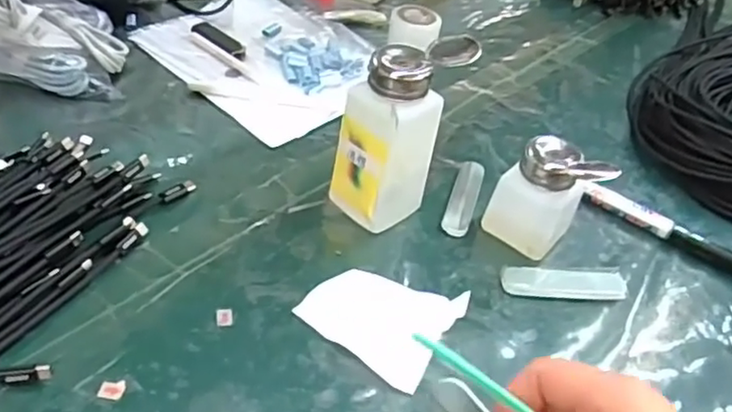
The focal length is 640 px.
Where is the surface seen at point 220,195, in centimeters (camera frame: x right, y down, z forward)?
(-10.7, -0.8, 46.9)

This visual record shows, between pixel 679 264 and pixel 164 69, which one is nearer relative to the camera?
pixel 679 264

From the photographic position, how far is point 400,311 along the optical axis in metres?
0.41

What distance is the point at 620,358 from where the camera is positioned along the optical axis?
0.41 meters

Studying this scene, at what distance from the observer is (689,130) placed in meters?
0.56

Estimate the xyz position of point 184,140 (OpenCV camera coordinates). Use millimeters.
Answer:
(-144, -52, 506)

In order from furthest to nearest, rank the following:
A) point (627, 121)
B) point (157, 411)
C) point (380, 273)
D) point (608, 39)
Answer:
point (608, 39), point (627, 121), point (380, 273), point (157, 411)

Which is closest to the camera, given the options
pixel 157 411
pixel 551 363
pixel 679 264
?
pixel 551 363

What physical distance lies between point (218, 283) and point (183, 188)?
0.297 ft

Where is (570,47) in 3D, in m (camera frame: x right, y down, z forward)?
(0.235, -0.182, 0.732)

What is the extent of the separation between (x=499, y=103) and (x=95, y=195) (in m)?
0.37

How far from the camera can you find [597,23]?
2.592ft

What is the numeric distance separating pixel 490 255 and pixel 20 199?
32.1 cm

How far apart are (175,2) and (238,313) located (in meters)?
0.42

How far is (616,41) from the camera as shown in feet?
2.54

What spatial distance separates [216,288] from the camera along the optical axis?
407mm

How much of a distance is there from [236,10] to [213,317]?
0.38 metres

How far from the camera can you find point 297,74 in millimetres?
596

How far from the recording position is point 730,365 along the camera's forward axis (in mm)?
419

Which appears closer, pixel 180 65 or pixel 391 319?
pixel 391 319

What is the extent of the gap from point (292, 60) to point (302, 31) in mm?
53

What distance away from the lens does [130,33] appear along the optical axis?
61.3cm

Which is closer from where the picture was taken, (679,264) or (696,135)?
(679,264)
